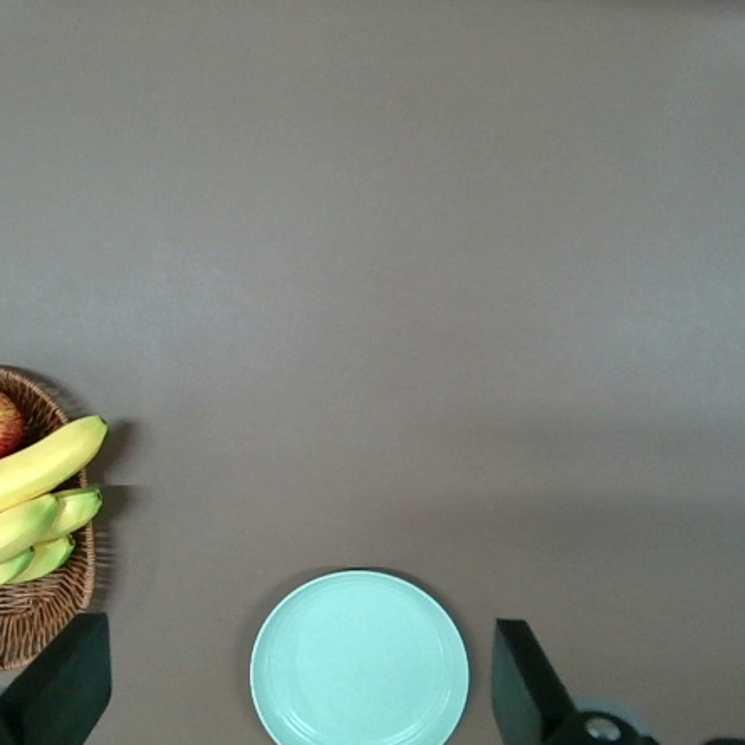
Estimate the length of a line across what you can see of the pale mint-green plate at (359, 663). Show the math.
True span ≈ 20.0 cm
Edge pixels: (250, 675), (468, 675)
Span in pixels = 468 - 250 = 218 px
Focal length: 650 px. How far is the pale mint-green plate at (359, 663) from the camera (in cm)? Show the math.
Distance = focal length · true span / span in pixels = 650 · 20.0 / 218 = 59.6 cm
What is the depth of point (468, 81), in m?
0.571
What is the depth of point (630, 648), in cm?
60.5
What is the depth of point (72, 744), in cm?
13.0
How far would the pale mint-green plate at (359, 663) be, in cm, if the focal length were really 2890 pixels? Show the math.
Distance = focal length · true span / span in pixels = 2890 · 20.0 / 218 = 265.1 cm
